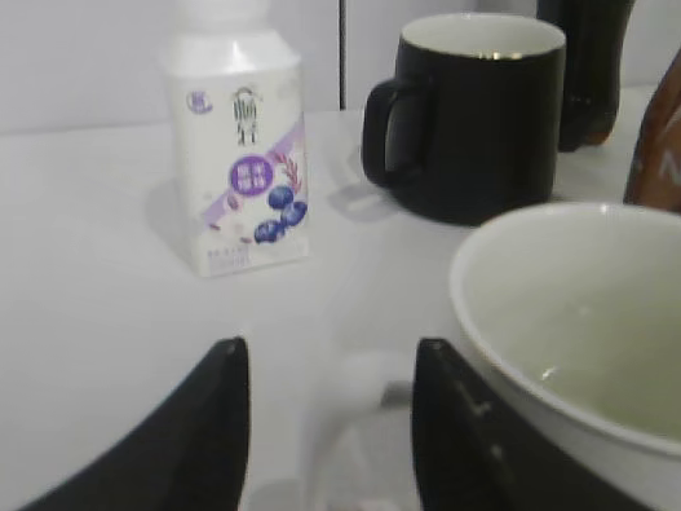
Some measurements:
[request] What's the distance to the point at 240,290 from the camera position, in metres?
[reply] Roughly 0.275m.
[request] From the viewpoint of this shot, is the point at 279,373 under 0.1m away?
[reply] No
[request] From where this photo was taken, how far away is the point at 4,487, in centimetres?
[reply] Roughly 19.3cm.
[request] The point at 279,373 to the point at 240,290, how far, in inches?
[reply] Around 2.1in.
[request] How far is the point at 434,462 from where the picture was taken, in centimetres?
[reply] About 10.3cm from the camera.
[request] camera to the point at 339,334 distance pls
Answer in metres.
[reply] Depth: 0.252m.
